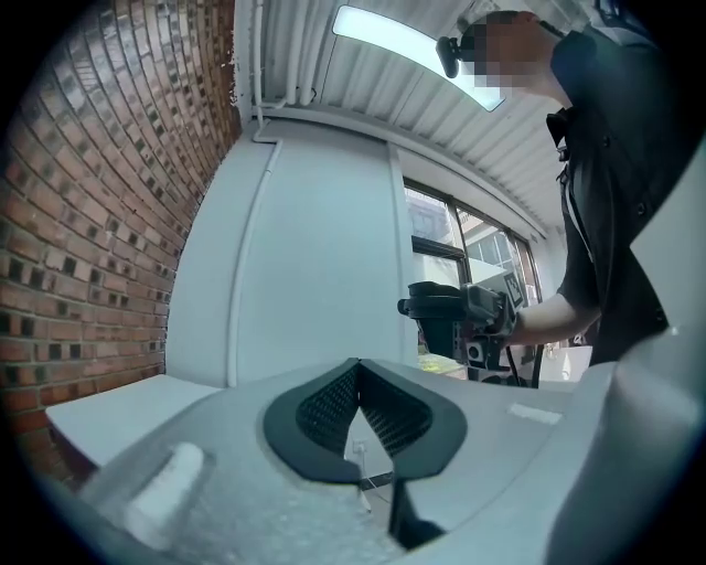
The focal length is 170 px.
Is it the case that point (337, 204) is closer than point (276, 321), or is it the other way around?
point (276, 321)

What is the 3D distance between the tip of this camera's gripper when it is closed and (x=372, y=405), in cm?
3.3

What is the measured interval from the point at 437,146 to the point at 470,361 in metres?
2.159

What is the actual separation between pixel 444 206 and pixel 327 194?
1.580 m

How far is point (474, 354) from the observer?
0.195 metres

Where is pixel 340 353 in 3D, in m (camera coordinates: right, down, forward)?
(-0.080, 0.381, 0.799)

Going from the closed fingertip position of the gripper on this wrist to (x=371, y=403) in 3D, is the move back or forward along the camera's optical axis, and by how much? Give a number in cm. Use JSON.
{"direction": "back", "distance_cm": 2.1}

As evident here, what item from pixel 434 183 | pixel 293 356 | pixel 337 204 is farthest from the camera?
pixel 434 183

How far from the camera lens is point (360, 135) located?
129.1 centimetres

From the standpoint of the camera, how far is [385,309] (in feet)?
3.058

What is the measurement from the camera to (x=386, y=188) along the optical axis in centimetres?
118.1

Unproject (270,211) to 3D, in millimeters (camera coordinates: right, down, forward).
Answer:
(-495, -390, 870)

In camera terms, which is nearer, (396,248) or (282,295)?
(282,295)

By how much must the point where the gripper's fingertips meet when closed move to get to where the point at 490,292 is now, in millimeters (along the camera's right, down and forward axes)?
(147, -37, 52)

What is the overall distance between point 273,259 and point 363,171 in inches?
37.11

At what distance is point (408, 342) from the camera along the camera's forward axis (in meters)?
0.903

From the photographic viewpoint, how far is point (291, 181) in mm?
957

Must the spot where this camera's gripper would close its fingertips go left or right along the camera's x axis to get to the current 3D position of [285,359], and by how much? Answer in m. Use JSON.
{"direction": "left", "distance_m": 0.346}

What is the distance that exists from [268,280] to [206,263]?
0.361m

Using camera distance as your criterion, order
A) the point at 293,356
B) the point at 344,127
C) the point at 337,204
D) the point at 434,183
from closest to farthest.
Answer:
the point at 293,356
the point at 337,204
the point at 344,127
the point at 434,183

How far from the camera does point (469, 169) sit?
5.133 ft

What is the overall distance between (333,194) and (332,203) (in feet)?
0.253

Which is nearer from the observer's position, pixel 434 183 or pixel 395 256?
pixel 395 256

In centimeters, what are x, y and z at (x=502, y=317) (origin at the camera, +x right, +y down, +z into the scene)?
(19.3, 5.1, 17.6)

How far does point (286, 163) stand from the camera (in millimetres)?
979

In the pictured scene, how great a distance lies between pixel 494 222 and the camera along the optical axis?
2209 millimetres

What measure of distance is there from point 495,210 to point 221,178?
10.653 ft
